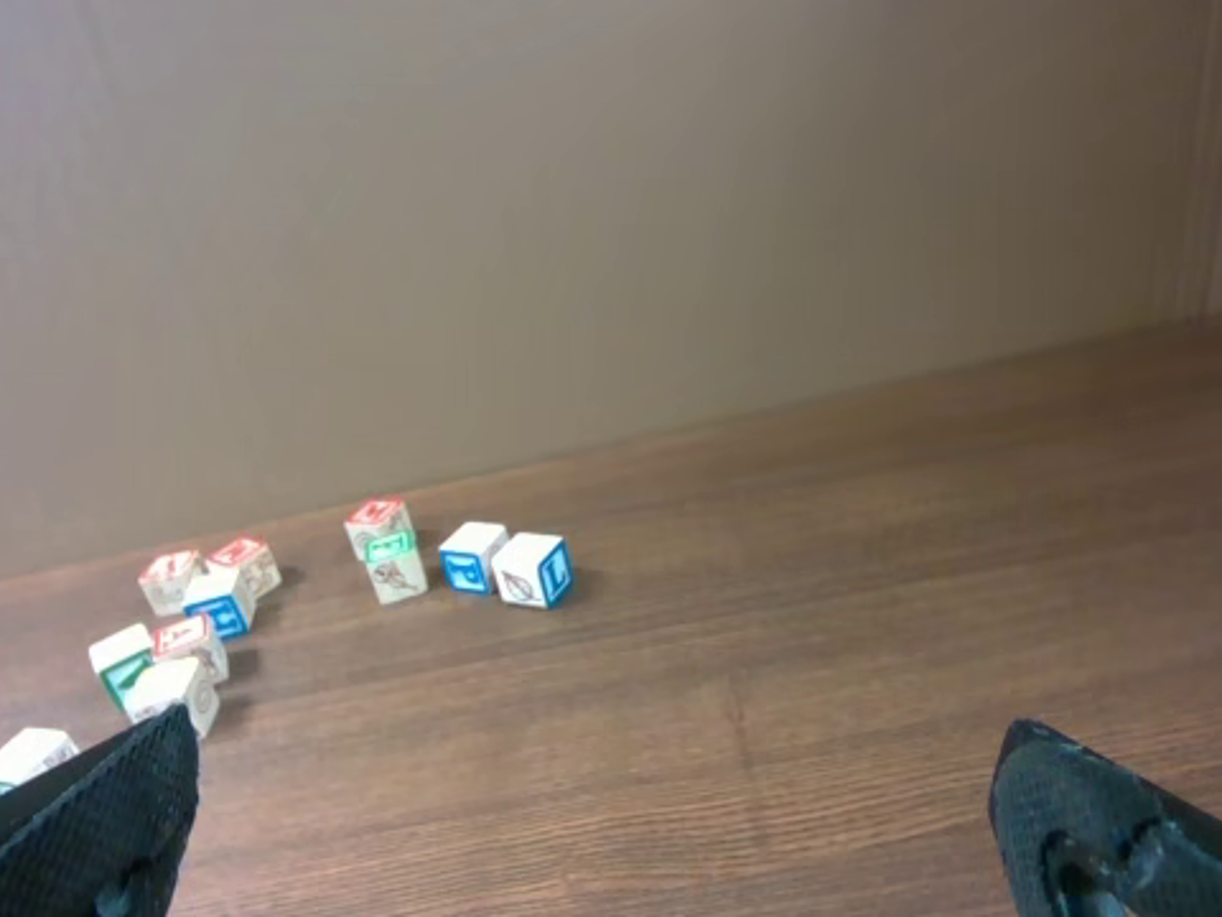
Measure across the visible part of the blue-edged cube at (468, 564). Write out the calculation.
True size ≈ 3.9 cm
Opposite edges: (463, 588), (479, 524)
Size in the image = √((479 − 463)² + (588 − 524)²) = 66 px
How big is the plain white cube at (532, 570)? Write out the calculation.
True size ≈ 4.2 cm
Opposite edges: (495, 570), (571, 570)
Size in the image = 571 − 495 = 76 px
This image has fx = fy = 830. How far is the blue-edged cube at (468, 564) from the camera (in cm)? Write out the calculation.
Distance from the camera = focal length × true size ÷ size in the image = 830 × 3.9 ÷ 66 = 49.0 cm
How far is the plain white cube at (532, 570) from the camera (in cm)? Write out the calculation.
Distance from the camera = focal length × true size ÷ size in the image = 830 × 4.2 ÷ 76 = 45.9 cm
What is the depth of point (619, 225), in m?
0.573
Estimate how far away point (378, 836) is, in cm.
33.6
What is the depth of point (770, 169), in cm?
56.5
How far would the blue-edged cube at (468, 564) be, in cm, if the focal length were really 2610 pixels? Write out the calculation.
Distance from the camera = focal length × true size ÷ size in the image = 2610 × 3.9 ÷ 66 = 154.2 cm
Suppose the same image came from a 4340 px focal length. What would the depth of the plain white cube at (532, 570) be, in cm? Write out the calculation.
Distance from the camera = focal length × true size ÷ size in the image = 4340 × 4.2 ÷ 76 = 239.8 cm
